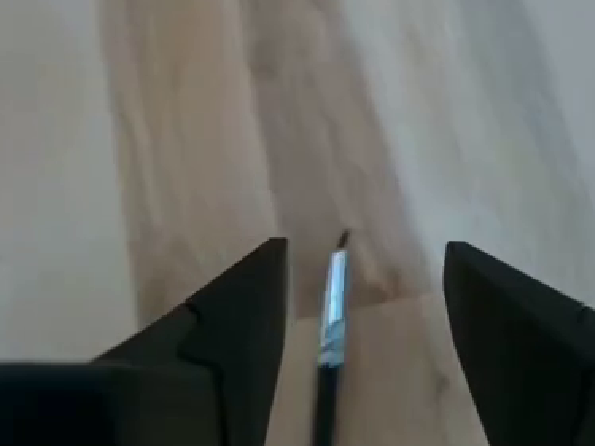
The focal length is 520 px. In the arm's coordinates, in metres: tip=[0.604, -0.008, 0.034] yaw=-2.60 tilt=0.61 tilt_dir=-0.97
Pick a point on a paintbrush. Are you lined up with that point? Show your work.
Paintbrush: at (330, 305)
Going straight down, the gripper lands at: (362, 272)
Offset right in the image ≈ -0.009 m
Offset up in the image ≈ -0.009 m
Image right, in the arm's axes = (cos(yaw), sin(yaw)) = (cos(-2.60), sin(-2.60)) = (-0.857, -0.516)
Image up, in the arm's axes = (-sin(yaw), cos(yaw)) = (0.516, -0.857)
Move = offset right * image right + offset up * image up = -0.009 * (-0.857, -0.516) + (-0.009) * (0.516, -0.857) = (0.003, 0.012) m
New position = tip + move = (0.604, -0.008) + (0.003, 0.012) = (0.607, 0.004) m
Distance to move = sqrt(0.003^2 + 0.012^2) = 0.012 m
Lined up (within 0.02 m)? 0.012 < 0.02, so yes
